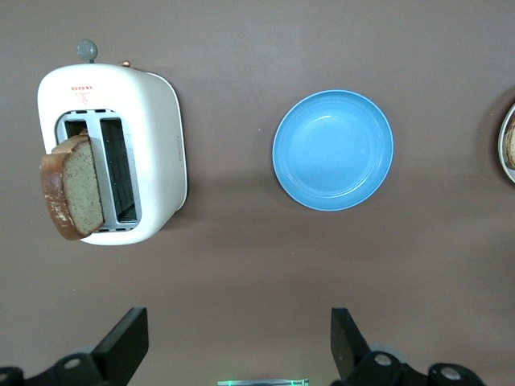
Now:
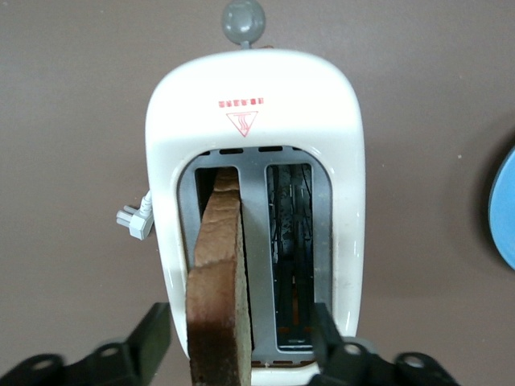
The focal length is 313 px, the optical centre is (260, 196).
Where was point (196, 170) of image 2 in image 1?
[65, 122]
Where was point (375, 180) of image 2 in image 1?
[210, 144]
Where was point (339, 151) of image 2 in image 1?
[131, 112]
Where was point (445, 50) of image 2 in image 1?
[241, 65]
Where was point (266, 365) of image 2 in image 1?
[111, 231]
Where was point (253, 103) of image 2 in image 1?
[87, 88]
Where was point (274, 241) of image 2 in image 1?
[112, 162]
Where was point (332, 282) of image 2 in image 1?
[137, 179]
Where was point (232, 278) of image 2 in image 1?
[64, 157]
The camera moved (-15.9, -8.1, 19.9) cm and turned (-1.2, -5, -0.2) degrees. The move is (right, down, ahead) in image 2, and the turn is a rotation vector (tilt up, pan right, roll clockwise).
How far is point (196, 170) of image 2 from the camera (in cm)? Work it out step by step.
In image 1: (65, 122)
Lens distortion: small
Without the rotation = (65, 122) rotated by (1.2, 5, 0.2) degrees = (100, 118)
Shift in x = 100 − 196 = -96 px
Pixels from centre = 100 − 260 = -160 px
Depth = (focal length × move right − pixels from centre × move ahead) / shift = (313 × (-15.9) − (-160) × 19.9) / (-96) = (-4976.7 − (-3184)) / (-96) = -1792.7 / (-96) = 18.7 cm
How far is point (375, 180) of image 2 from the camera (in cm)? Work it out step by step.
In image 1: (210, 144)
Lens distortion: small
Without the rotation = (210, 144) rotated by (1.2, 5, 0.2) degrees = (238, 138)
Shift in x = 238 − 375 = -137 px
Pixels from centre = 238 − 260 = -22 px
Depth = (focal length × move right − pixels from centre × move ahead) / shift = (313 × (-15.9) − (-22) × 19.9) / (-137) = (-4976.7 − (-437.8)) / (-137) = -4538.9 / (-137) = 33.1 cm
